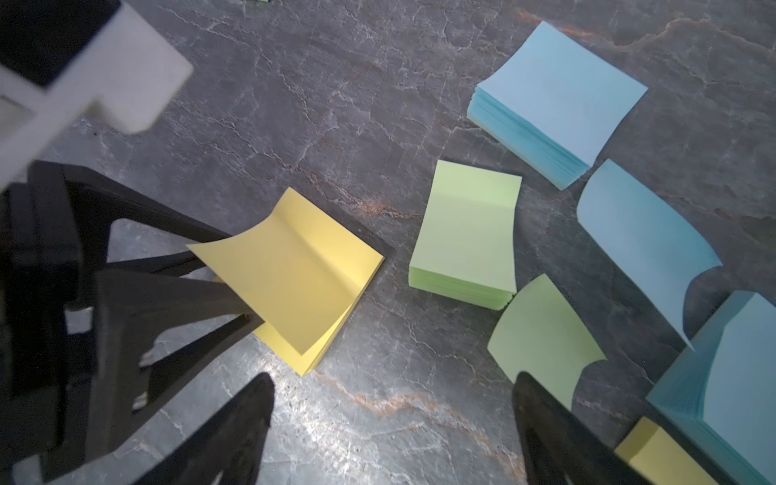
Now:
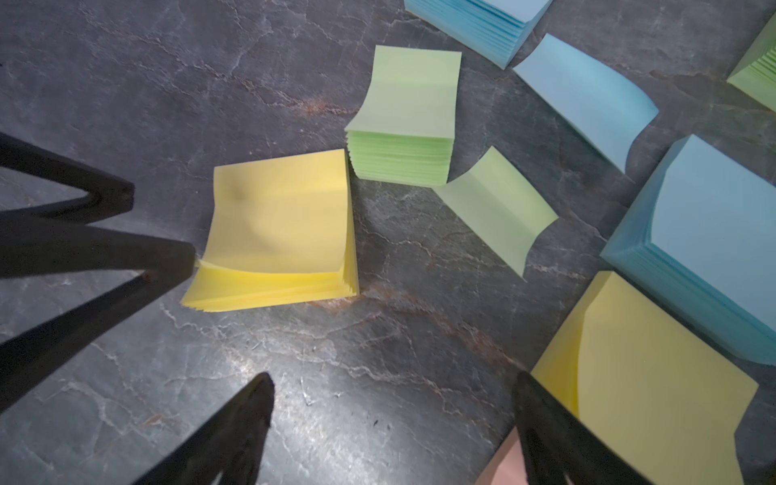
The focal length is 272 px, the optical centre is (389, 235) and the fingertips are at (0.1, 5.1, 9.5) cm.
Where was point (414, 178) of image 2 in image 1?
[466, 298]
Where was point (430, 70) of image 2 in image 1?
[489, 191]
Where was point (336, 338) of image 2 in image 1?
[380, 441]
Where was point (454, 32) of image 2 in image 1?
[514, 148]
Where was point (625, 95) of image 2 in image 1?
[688, 242]
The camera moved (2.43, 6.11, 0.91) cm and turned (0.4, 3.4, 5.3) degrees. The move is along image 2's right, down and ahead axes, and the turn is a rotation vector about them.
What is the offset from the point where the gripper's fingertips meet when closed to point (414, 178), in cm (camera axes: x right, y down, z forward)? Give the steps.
Same point in image 1: (466, 298)
Lens distortion: small
With the camera's turn undone = (466, 298) rotated by (-0.4, -3.4, -5.3) degrees = (454, 292)
Disparity in y = 292 - 178 = 114 px
Pixels from centre = 292 - 235 = 57 px
Depth = (focal length × move down - pixels from centre × move ahead) / disparity = (272 × 6.11 - 57 × 0.91) / 114 = (1661.92 - 51.87) / 114 = 1610.05 / 114 = 14.1 cm
Right of the camera ≈ 1.3 cm
Down from the camera ≈ -2.8 cm
Offset = (right, down, depth) - fingertips = (1.3, -2.8, 14.1) - (0.1, 5.1, 9.5) = (1.2, -7.9, 4.6) cm
Between the fingers? no
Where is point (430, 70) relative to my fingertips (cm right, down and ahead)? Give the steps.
Same point in image 1: (489, 191)
Lens distortion: small, but non-square pixels can throw off triangulation
Depth by eye ≈ 15.9 cm
Right of the camera ≈ 2.4 cm
Down from the camera ≈ -9.0 cm
Offset = (right, down, depth) - fingertips = (2.4, -9.0, 15.9) - (0.1, 5.1, 9.5) = (2.3, -14.1, 6.4) cm
Between the fingers? no
